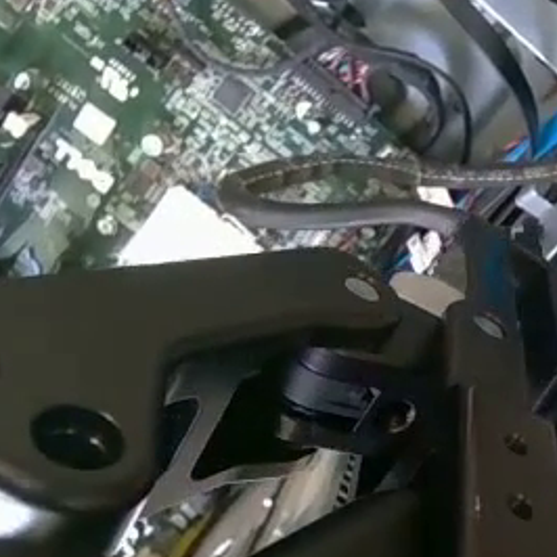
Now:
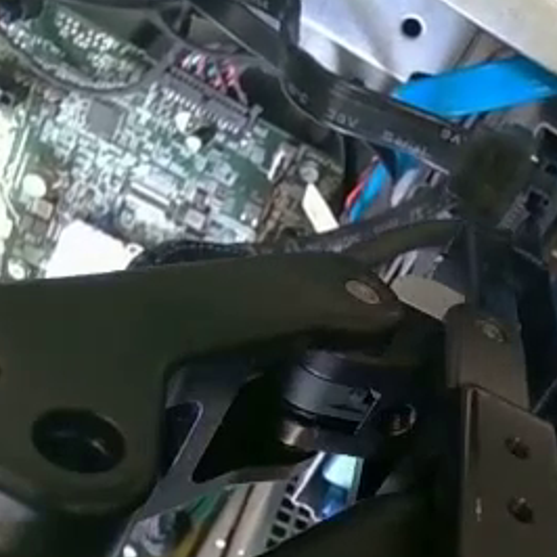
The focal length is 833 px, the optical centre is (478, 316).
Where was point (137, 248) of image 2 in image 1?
[230, 218]
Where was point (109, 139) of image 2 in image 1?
[230, 115]
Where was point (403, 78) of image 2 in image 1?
out of view
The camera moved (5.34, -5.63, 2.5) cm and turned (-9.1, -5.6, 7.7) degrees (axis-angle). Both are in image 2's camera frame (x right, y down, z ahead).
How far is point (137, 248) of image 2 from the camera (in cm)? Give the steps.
Same point in image 1: (230, 218)
Lens distortion: small
Without the rotation = (230, 218) rotated by (9.1, 5.6, -7.7) degrees = (291, 114)
Parallax in x = 291 - 137 = 154 px
Pixels from centre = 291 - 478 = -187 px
Depth = (focal length · move right - pixels from centre · move ahead) / parallax = (833 · 5.34 - (-187) · 2.5) / 154 = (4448.22 - (-467.5)) / 154 = 4915.72 / 154 = 31.9 cm
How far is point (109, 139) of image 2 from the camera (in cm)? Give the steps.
Same point in image 1: (230, 115)
Lens distortion: small
Without the rotation = (230, 115) rotated by (9.1, 5.6, -7.7) degrees = (272, 7)
Parallax in x = 272 - 109 = 163 px
Pixels from centre = 272 - 478 = -206 px
Depth = (focal length · move right - pixels from centre · move ahead) / parallax = (833 · 5.34 - (-206) · 2.5) / 163 = (4448.22 - (-515)) / 163 = 4963.22 / 163 = 30.4 cm
